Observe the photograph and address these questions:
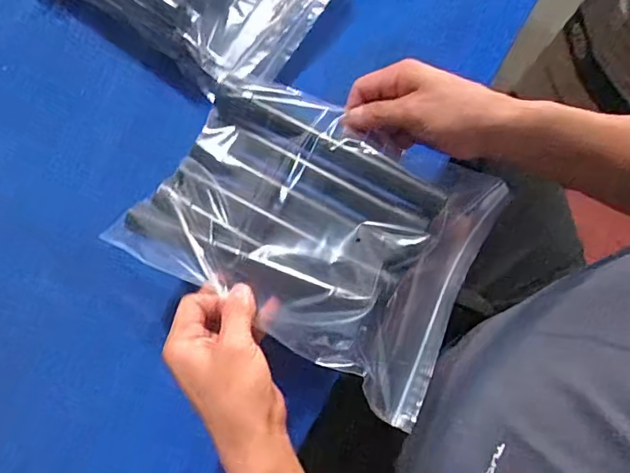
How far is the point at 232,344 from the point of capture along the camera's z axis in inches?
13.82

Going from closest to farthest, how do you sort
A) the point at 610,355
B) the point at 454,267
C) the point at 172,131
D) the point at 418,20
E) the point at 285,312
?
1. the point at 610,355
2. the point at 285,312
3. the point at 454,267
4. the point at 172,131
5. the point at 418,20

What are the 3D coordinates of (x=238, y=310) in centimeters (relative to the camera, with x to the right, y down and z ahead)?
(-5.7, 5.5, 37.7)

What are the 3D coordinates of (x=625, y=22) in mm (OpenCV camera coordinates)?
(607, -418, 979)

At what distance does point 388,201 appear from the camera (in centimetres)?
43.3

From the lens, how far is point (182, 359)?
0.353 m

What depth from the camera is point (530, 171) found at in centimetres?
44.6

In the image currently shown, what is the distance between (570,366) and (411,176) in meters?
0.197

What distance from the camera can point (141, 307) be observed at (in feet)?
1.707

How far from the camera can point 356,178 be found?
0.441 m

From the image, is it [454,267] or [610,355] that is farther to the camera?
[454,267]

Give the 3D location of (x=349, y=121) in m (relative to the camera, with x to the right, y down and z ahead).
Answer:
(0.030, -0.100, 0.437)

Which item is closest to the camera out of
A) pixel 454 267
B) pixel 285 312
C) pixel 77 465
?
pixel 285 312

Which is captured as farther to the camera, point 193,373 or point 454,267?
point 454,267

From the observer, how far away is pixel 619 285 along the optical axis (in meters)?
0.322

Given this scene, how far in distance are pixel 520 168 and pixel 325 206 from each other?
176 millimetres

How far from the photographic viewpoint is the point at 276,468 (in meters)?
0.344

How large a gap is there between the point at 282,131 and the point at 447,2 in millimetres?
542

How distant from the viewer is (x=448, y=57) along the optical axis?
0.947 meters

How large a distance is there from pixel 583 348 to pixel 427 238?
15.1 cm

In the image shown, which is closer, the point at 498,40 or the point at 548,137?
the point at 548,137

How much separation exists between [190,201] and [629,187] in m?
0.386

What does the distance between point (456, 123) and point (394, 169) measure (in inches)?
2.41
